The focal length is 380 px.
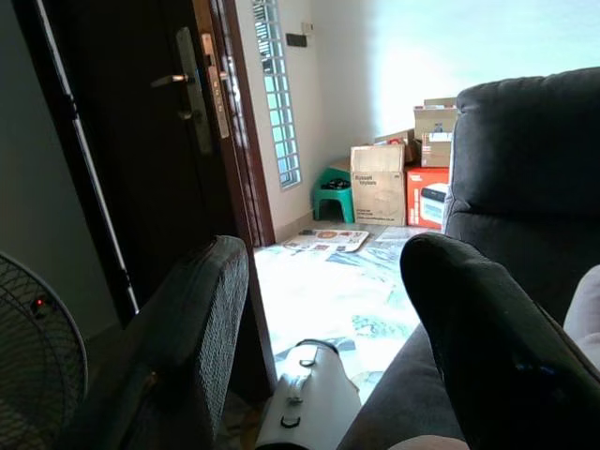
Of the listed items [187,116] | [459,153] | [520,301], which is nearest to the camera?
[520,301]

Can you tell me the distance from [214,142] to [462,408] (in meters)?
0.917

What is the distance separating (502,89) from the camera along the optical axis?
629 mm

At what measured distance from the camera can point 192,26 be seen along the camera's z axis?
84.9 cm

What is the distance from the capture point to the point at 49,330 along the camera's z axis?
1.235 feet

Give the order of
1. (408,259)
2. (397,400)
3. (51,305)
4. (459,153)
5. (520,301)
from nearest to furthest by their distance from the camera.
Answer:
(520,301), (408,259), (51,305), (397,400), (459,153)

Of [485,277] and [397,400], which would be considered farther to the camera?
[397,400]

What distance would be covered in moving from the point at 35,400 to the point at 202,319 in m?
0.407

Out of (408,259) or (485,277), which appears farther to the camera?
(408,259)

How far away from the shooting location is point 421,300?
9.6 centimetres

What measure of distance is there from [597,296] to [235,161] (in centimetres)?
79.6

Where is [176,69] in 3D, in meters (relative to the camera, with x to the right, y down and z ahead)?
(-0.310, -0.390, 0.942)

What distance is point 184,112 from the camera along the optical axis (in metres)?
0.977

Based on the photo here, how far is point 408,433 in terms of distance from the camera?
0.436m

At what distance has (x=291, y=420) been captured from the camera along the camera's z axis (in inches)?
34.29

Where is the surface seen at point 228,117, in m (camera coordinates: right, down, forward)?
(-0.178, -0.264, 0.926)

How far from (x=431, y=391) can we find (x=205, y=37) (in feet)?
2.756

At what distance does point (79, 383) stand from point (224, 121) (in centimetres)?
67.1

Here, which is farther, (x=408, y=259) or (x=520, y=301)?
(x=408, y=259)

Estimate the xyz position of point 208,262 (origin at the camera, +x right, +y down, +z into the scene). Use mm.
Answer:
(-19, 8, 77)

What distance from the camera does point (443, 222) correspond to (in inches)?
28.33

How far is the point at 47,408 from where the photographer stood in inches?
14.48

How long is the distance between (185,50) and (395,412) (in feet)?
2.854
